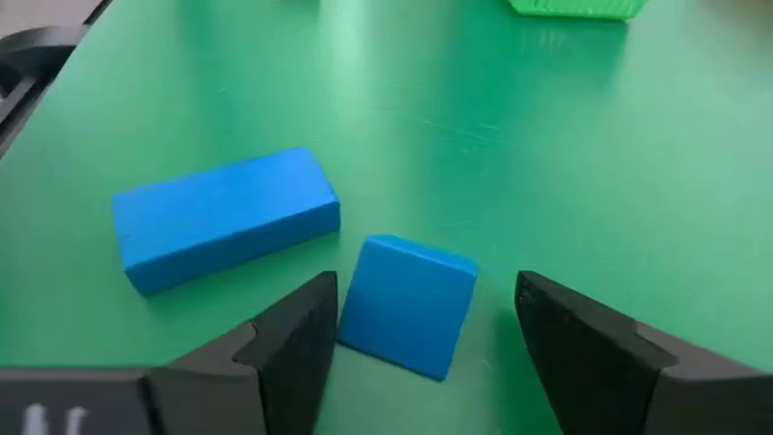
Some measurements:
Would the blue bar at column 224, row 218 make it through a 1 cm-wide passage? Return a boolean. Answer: false
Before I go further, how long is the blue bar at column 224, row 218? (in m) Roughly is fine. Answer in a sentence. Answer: Measured along its longest side, the blue bar at column 224, row 218 is about 0.06 m.
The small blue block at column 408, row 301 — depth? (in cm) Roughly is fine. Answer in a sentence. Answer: The small blue block at column 408, row 301 has a depth from the camera of 10 cm.
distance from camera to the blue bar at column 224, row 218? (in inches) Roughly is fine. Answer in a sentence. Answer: The range from the camera to the blue bar at column 224, row 218 is 4 in.
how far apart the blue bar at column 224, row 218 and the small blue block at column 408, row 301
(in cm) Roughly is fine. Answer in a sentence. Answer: The Euclidean distance from the blue bar at column 224, row 218 to the small blue block at column 408, row 301 measures 5 cm.
